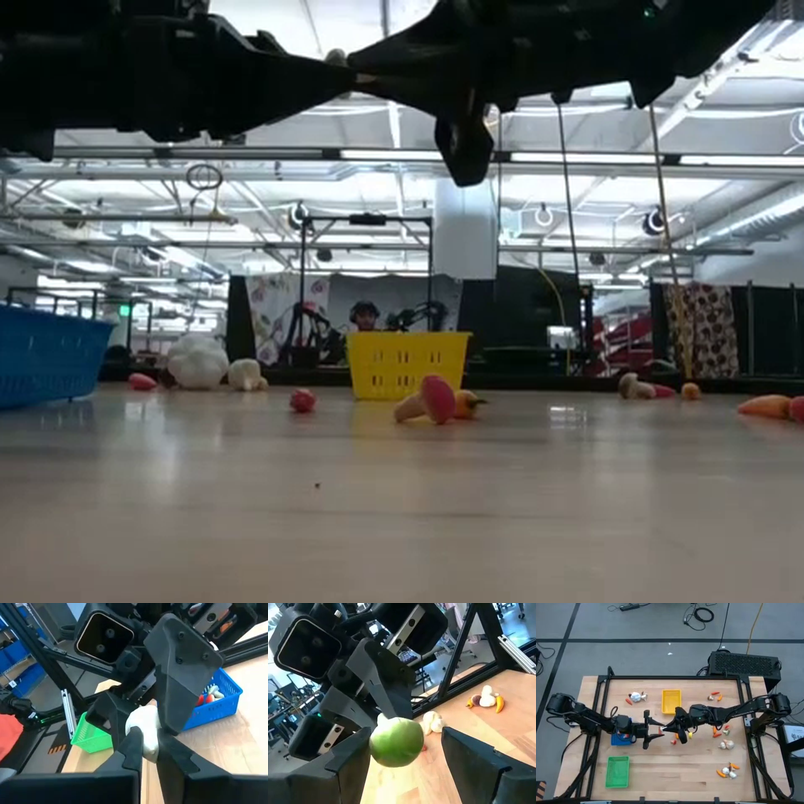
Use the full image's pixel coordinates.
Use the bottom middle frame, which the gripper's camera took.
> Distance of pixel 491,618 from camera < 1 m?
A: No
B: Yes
B
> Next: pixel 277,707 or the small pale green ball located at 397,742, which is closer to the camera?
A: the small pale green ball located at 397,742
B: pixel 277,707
A
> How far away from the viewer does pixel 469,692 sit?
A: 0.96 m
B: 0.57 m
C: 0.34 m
B
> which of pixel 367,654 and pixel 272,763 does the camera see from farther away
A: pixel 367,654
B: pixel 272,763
B
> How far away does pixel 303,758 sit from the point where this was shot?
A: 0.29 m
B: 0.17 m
B
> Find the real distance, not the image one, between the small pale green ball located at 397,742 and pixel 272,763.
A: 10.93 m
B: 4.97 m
B
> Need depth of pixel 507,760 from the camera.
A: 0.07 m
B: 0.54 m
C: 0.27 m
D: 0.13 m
A
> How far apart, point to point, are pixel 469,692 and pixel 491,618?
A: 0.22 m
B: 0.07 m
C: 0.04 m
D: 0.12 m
A
